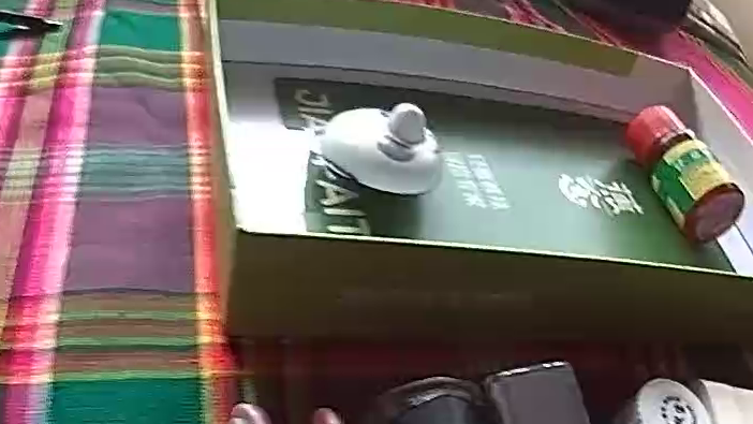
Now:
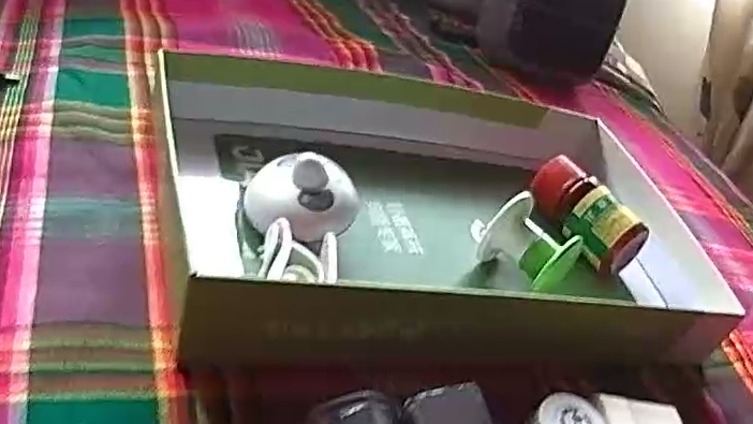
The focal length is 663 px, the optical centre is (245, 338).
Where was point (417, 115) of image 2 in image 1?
[498, 57]
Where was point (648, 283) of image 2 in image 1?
[747, 251]
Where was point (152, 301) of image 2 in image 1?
[199, 264]
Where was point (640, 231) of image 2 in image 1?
[730, 191]
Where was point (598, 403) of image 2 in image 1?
[701, 391]
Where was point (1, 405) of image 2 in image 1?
[23, 386]
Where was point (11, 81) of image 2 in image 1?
[52, 26]
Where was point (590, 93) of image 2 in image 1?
[676, 43]
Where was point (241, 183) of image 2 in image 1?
[308, 131]
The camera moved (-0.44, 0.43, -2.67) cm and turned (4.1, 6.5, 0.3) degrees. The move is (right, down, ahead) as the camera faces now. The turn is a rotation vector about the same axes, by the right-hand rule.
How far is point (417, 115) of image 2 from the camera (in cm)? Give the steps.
In image 1: (498, 57)
Lens distortion: too large to triangulate
Depth by eye ≈ 30.3 cm
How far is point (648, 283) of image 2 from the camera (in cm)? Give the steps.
In image 1: (747, 251)
Lens distortion: too large to triangulate
Depth by eye ≈ 28.3 cm
